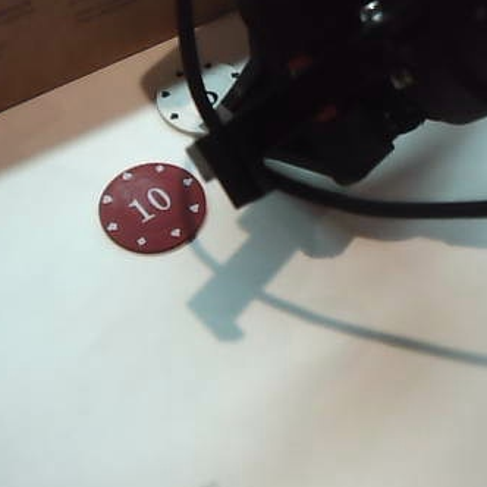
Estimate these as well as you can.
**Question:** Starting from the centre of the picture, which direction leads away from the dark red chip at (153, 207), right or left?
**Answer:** right

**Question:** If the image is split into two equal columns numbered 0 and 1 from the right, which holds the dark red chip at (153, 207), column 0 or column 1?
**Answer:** column 1

